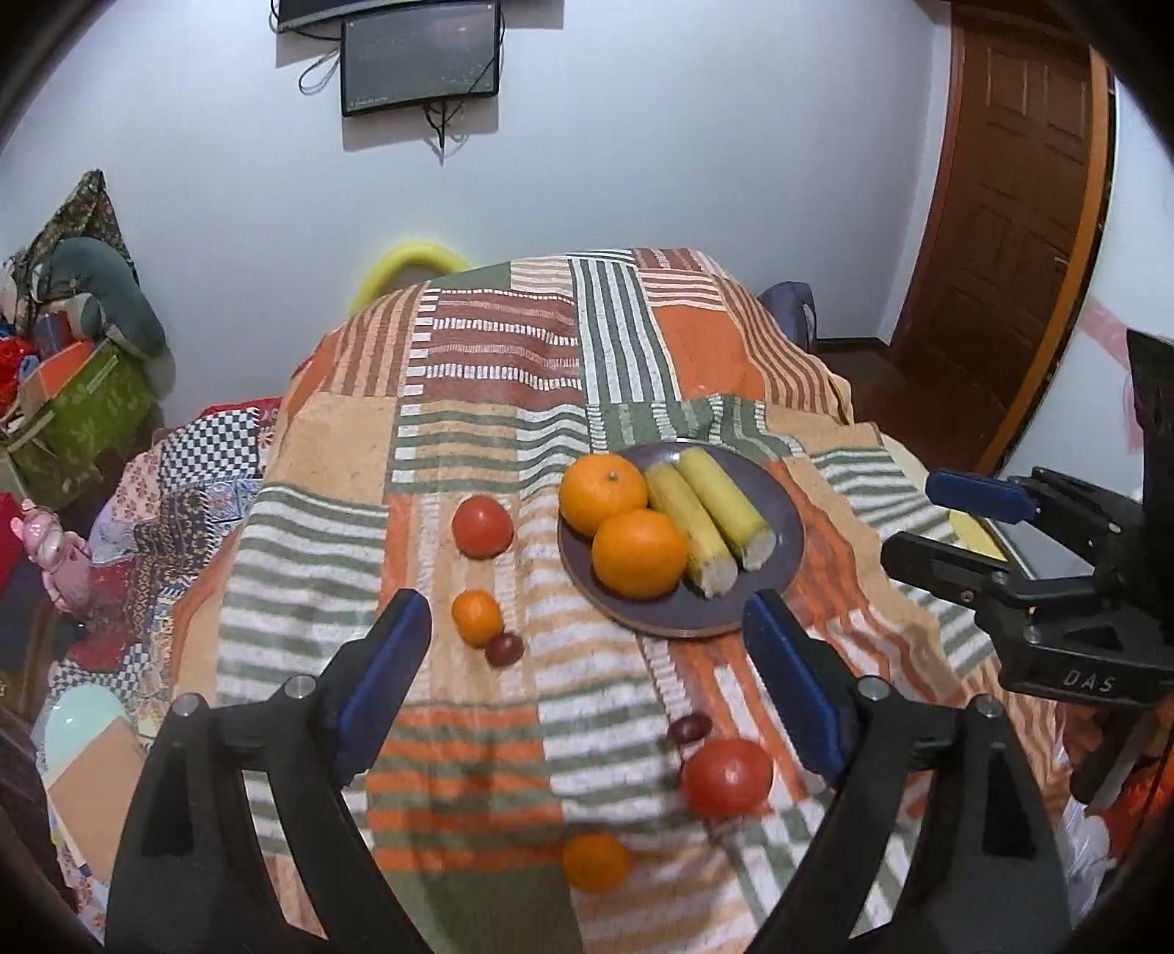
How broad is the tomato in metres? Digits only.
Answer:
0.048
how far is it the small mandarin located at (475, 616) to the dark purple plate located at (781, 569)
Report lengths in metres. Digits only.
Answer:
0.221
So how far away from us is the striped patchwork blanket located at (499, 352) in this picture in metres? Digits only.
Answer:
0.468
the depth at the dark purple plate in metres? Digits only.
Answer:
0.309
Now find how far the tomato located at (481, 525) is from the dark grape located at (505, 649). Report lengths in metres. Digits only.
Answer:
0.100
